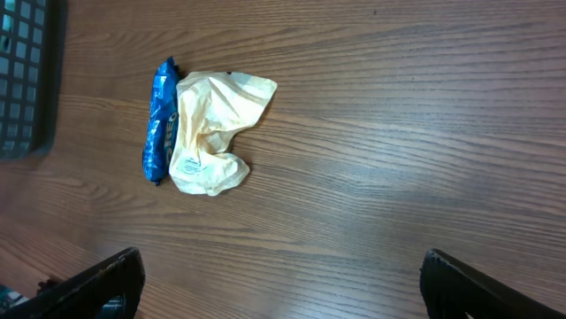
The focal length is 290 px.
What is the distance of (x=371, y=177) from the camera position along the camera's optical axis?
0.344 metres

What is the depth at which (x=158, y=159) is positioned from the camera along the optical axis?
1.397 feet

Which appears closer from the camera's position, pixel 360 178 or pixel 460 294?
pixel 460 294

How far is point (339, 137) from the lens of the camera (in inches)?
14.24

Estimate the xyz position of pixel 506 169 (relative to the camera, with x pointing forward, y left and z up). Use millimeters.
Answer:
(294, -234, -12)

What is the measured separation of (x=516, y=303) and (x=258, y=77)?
1.268ft

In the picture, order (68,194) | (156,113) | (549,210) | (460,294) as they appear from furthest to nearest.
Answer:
(68,194), (156,113), (549,210), (460,294)

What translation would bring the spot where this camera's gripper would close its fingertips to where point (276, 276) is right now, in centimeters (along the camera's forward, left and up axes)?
(28.9, 0.5, -12.4)

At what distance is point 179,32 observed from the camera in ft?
1.544

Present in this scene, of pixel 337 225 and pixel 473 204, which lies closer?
pixel 473 204

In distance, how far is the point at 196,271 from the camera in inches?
16.99

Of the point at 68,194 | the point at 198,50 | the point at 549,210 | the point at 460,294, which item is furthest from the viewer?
the point at 68,194

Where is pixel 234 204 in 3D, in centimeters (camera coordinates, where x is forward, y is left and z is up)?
(41.3, 6.6, -6.6)

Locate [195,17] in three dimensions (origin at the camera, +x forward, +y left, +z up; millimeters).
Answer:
(460, 136, 226)

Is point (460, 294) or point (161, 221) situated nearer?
point (460, 294)

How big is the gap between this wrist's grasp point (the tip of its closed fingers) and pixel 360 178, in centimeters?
27.2

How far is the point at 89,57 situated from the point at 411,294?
2.191ft

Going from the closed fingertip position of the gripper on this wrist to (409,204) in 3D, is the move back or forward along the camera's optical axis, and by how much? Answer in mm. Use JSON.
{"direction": "forward", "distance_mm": 232}

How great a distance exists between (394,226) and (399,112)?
132 mm

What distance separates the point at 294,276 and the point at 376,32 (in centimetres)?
32.4

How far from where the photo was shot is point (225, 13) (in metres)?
0.439

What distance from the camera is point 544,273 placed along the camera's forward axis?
10.96 inches

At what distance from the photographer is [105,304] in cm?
7.7

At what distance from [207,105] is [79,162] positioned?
13.56 inches

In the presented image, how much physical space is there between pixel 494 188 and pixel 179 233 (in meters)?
0.420

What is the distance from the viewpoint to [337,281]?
353 mm

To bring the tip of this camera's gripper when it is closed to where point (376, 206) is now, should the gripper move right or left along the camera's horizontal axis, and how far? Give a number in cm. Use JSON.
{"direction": "right", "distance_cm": 11.4}
